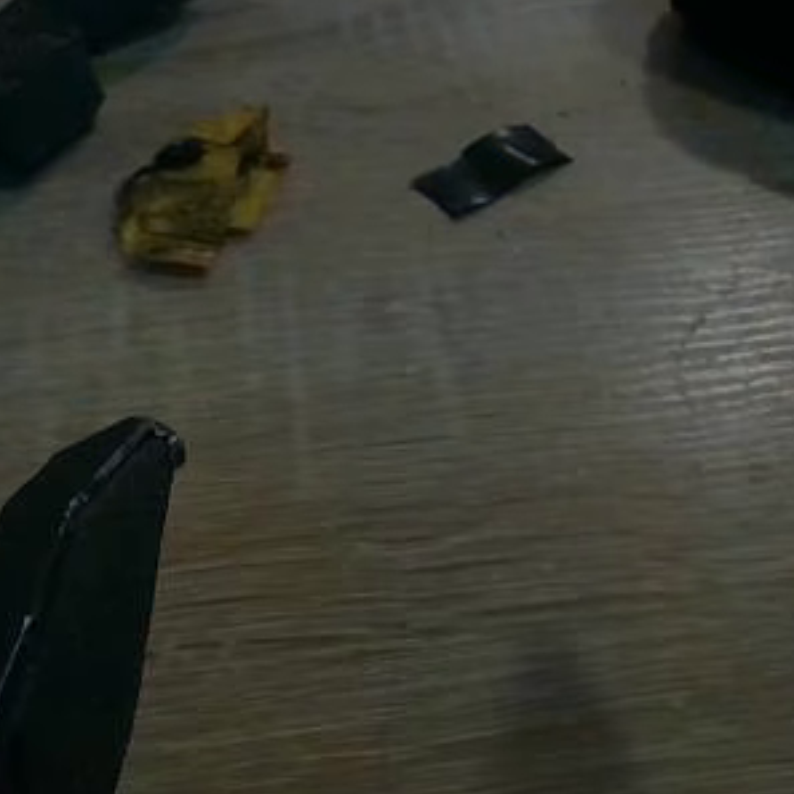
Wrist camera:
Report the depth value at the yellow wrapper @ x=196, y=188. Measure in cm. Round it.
about 25 cm
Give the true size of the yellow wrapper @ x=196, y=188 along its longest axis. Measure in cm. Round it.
about 5 cm
